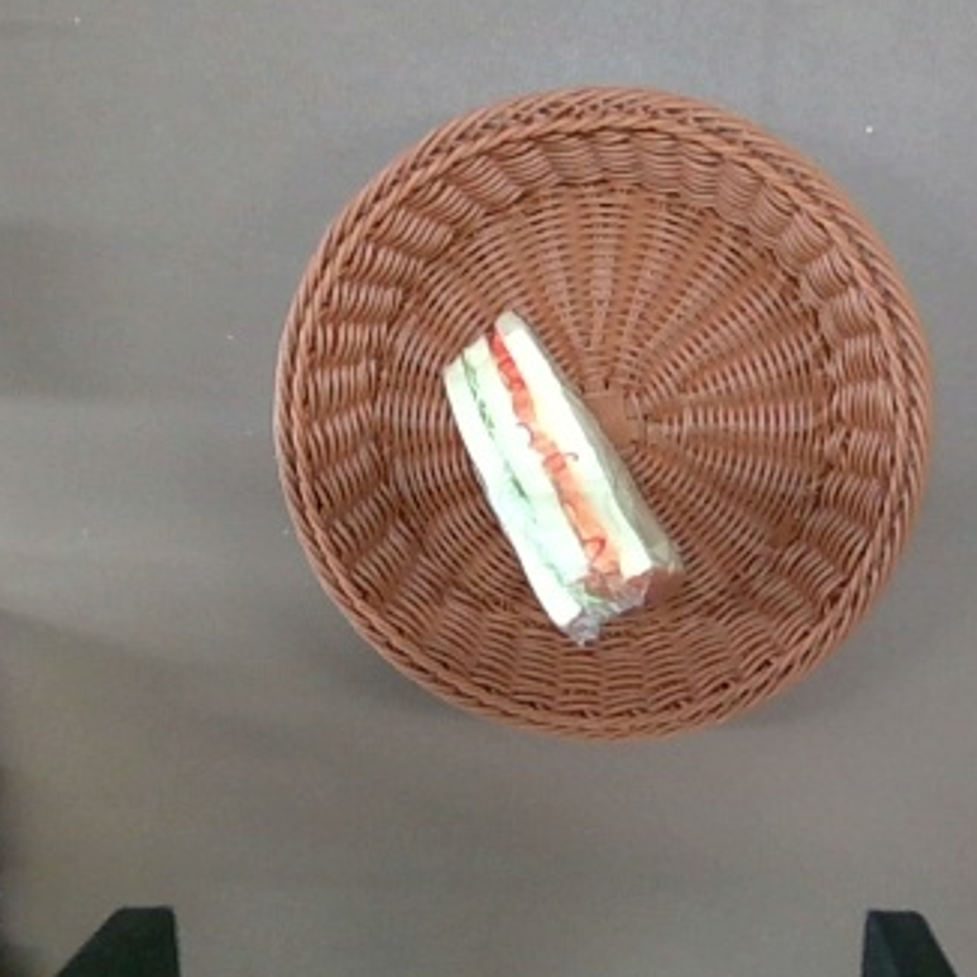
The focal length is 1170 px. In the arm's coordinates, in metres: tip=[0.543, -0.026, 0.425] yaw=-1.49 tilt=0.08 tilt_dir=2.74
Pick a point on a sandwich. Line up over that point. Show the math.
Sandwich: pixel (561, 481)
Where the gripper would land: (611, 496)
Gap right in the picture ~ -0.022 m
Gap up in the picture ~ 0.005 m
Picture right, in the arm's axes = (cos(yaw), sin(yaw)) = (cos(-1.49), sin(-1.49)) = (0.081, -0.997)
Picture up, in the arm's axes = (-sin(yaw), cos(yaw)) = (0.997, 0.081)
Move = gap right * picture right + gap up * picture up = -0.022 * (0.081, -0.997) + 0.005 * (0.997, 0.081) = (0.003, 0.022) m
New position = tip + move = (0.543, -0.026) + (0.003, 0.022) = (0.546, -0.004) m
Distance to move = sqrt(0.003**2 + 0.022**2) = 0.022 m
Lined up already (within 0.02 m)? 0.022 >= 0.02, so no
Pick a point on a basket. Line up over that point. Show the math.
Basket: pixel (789, 328)
Where the gripper would land: (611, 496)
Gap right in the picture ~ 0.081 m
Gap up in the picture ~ 0.063 m
Picture right, in the arm's axes = (cos(yaw), sin(yaw)) = (cos(-1.49), sin(-1.49)) = (0.081, -0.997)
Picture up, in the arm's axes = (-sin(yaw), cos(yaw)) = (0.997, 0.081)
Move = gap right * picture right + gap up * picture up = 0.081 * (0.081, -0.997) + 0.063 * (0.997, 0.081) = (0.069, -0.076) m
New position = tip + move = (0.543, -0.026) + (0.069, -0.076) = (0.612, -0.102) m
Distance to move = sqrt(0.069**2 + (-0.076)**2) = 0.103 m
Lined up already (within 0.02 m)? 0.103 >= 0.02, so no
